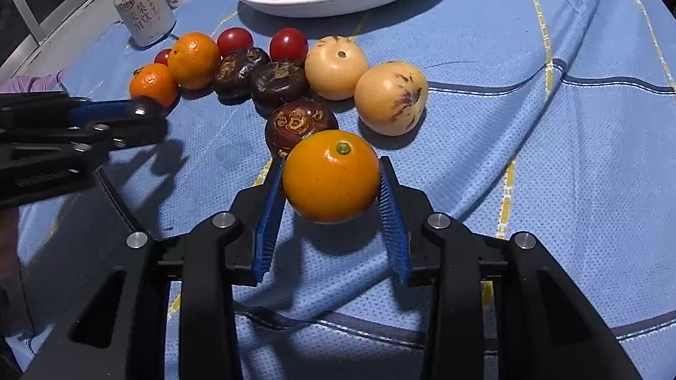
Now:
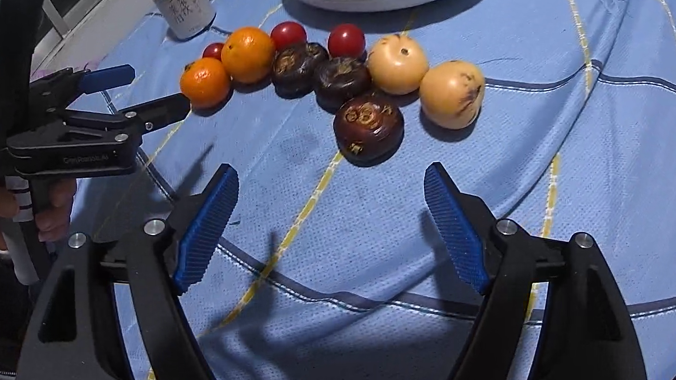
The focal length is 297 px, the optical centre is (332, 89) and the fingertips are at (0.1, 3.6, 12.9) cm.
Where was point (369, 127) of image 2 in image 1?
[298, 132]
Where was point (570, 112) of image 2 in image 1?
[526, 115]
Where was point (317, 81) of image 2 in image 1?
[253, 86]
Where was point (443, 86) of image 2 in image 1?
[376, 88]
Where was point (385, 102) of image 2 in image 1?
[317, 107]
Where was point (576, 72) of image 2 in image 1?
[536, 72]
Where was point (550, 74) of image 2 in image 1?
[507, 76]
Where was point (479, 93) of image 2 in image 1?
[419, 97]
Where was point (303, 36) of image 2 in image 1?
[249, 42]
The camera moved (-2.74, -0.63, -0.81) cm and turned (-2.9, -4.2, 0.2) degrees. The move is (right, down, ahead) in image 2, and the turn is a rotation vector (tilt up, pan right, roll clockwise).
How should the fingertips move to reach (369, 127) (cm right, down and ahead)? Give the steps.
In image 1: (298, 132)
Lens distortion: small
Without the rotation = (298, 132) rotated by (2.9, 4.2, -0.2) degrees = (320, 117)
Disparity in x = 320 − 369 = -49 px
Pixels from centre = 320 − 332 = -12 px
Depth = (focal length × move right − pixels from centre × move ahead) / disparity = (297 × (-2.74) − (-12) × (-0.81)) / (-49) = (-813.78 − 9.72) / (-49) = -823.5 / (-49) = 16.8 cm
Right of the camera = (x − centre x) × depth / focal length = (369 − 332) × 16.8 / 297 = 2.1 cm
Down from the camera = (y − centre y) × depth / focal length = (127 − 89) × 16.8 / 297 = 2.1 cm
Offset = (right, down, depth) − fingertips = (2.1, 2.1, 16.8) − (0.1, 3.6, 12.9) = (2.0, -1.5, 3.9) cm
Between the fingers? no
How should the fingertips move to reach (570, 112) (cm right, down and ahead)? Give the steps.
In image 1: (526, 115)
Lens distortion: too large to triangulate
Estimated depth ≈ 13.1 cm
Right of the camera ≈ 13.8 cm
Down from the camera ≈ 1.3 cm
Offset = (right, down, depth) − fingertips = (13.8, 1.3, 13.1) − (0.1, 3.6, 12.9) = (13.7, -2.3, 0.2) cm
Between the fingers? no
